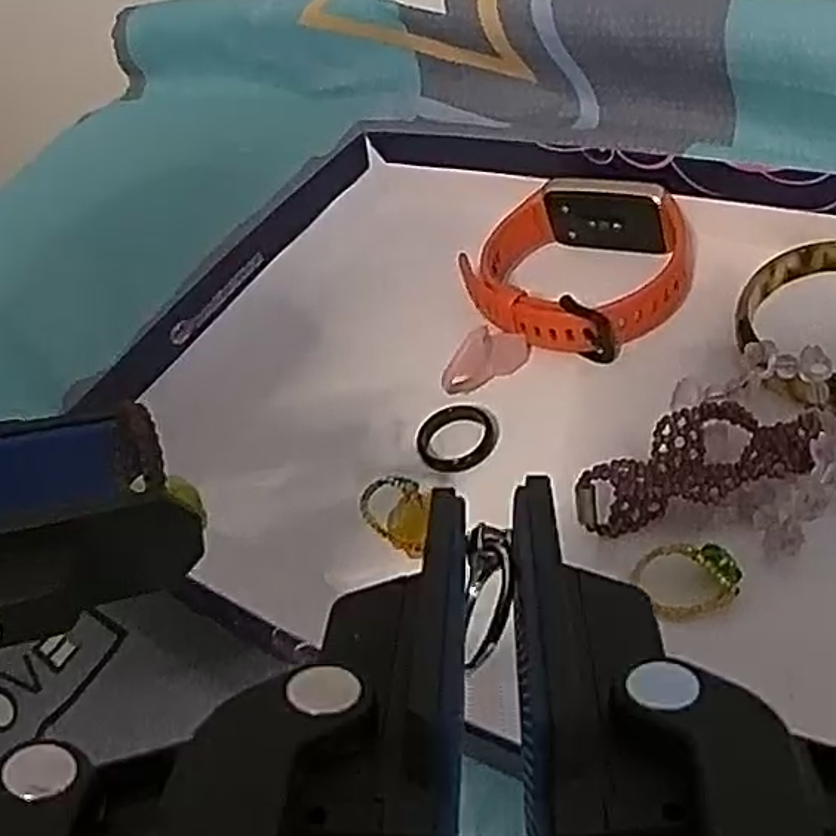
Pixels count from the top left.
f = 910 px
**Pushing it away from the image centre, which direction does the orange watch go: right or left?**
Right.

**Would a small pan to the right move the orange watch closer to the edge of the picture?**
No.

